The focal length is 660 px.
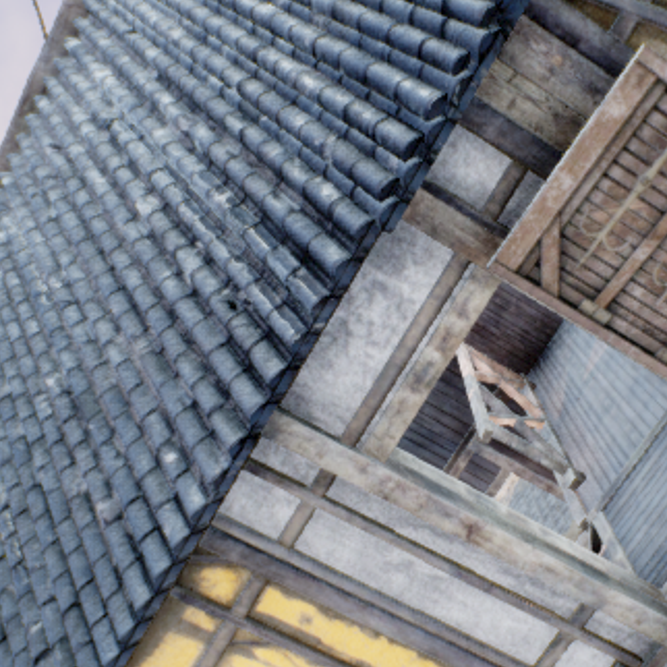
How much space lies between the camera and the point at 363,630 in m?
3.99

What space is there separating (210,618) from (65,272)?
8.35 feet

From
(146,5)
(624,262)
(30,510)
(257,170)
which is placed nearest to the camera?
(624,262)

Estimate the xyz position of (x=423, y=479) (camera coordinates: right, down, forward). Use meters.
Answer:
(0.53, 0.83, 3.73)

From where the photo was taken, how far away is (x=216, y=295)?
11.1 feet

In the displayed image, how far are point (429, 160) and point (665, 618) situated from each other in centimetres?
305

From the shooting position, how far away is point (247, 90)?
3.58 meters

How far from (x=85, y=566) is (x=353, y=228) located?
7.96 ft

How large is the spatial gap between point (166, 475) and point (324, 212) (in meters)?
1.54

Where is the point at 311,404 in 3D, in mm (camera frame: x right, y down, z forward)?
(-91, 385, 3641)

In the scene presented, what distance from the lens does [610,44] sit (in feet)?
9.69

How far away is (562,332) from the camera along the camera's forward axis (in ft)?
27.7

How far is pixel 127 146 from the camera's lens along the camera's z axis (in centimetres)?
456

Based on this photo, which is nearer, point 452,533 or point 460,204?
point 460,204

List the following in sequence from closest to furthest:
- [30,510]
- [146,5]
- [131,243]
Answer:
1. [131,243]
2. [30,510]
3. [146,5]

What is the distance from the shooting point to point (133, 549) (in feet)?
11.6

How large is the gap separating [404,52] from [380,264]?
1.04 meters

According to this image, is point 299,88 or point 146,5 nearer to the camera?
point 299,88

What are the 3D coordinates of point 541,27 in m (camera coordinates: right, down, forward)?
(0.99, -1.44, 2.99)

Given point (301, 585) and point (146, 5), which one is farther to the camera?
point (146, 5)

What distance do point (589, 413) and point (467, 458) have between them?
336 cm

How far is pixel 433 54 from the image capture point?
258 centimetres

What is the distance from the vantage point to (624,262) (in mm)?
3017
